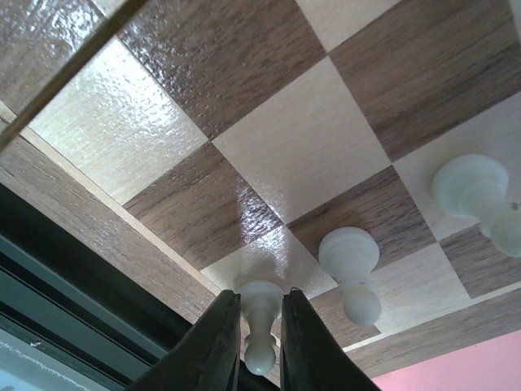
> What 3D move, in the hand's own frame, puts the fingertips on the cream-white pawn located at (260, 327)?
left 0.1 cm, then down 0.0 cm, then back 0.7 cm
